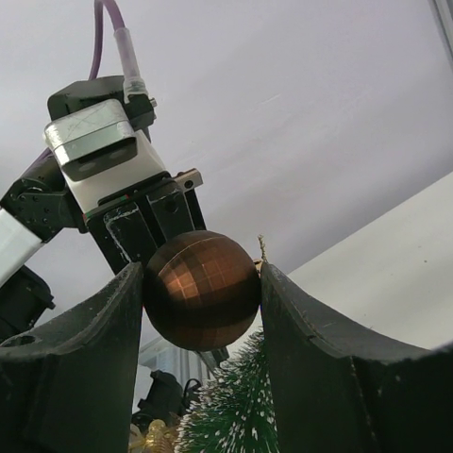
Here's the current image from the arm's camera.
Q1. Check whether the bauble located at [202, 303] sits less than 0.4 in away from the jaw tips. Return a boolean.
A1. False

